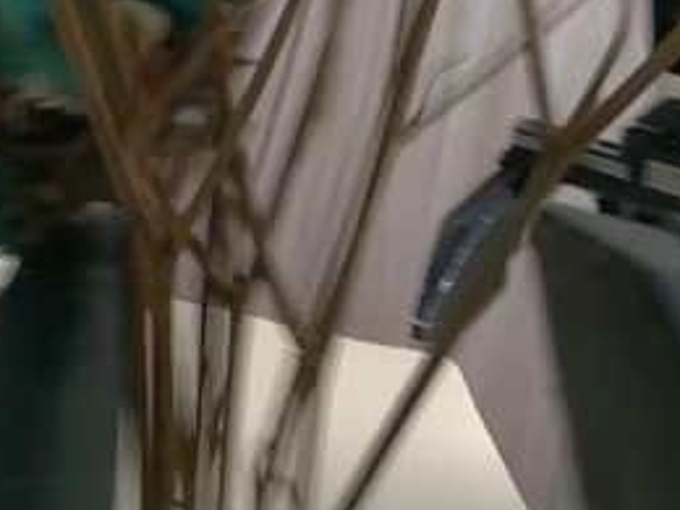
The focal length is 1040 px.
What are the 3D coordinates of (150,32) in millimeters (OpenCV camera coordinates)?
(-21, -25, 113)

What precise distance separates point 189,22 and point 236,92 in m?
0.011

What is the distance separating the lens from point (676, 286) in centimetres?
8.5

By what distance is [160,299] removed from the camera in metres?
0.123

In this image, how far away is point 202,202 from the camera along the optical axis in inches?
5.06

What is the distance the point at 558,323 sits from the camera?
10.2 cm

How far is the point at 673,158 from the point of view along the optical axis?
28.2 centimetres

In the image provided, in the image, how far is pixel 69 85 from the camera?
0.370ft

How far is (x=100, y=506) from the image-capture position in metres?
0.083

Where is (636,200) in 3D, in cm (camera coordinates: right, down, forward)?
(7.9, -1.5, 28.5)

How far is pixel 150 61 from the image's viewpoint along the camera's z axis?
4.52 inches

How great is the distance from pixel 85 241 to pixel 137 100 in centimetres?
2.5

